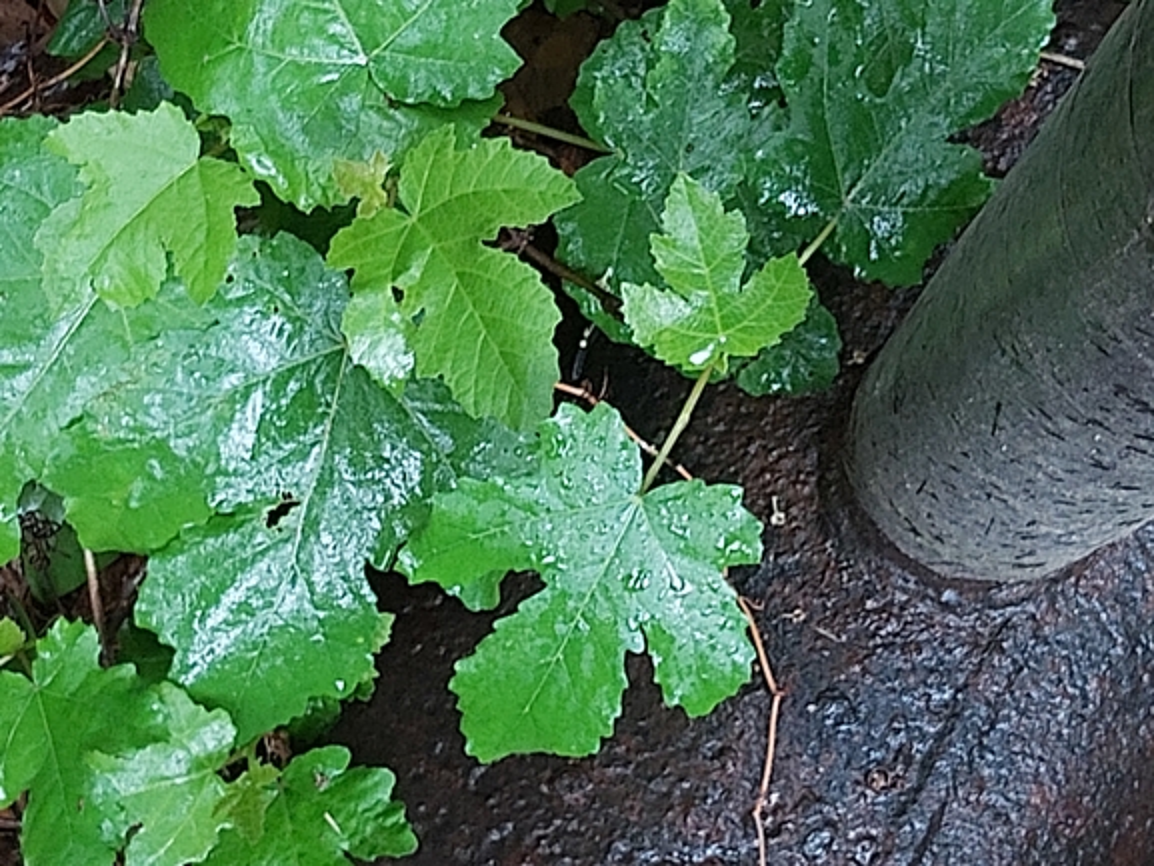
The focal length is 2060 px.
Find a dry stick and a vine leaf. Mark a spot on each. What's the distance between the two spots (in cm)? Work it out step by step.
Dry stick: pixel (629, 431), depth ≈ 57.3 cm
Vine leaf: pixel (589, 589), depth ≈ 53.4 cm
Gap across the image ≈ 4.3 cm
Depth gap = 57.3 - 53.4 = 3.9 cm
Straight-line distance = √(gap across the image² + depth gap²) = √(4.3² + 3.9²) = 5.8 cm
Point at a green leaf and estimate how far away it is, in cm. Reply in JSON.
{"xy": [261, 461], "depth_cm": 56.2}
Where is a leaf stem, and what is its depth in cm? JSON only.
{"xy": [677, 429], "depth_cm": 53.8}
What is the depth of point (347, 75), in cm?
54.0
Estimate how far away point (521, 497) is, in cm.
53.5
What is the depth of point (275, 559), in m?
0.576
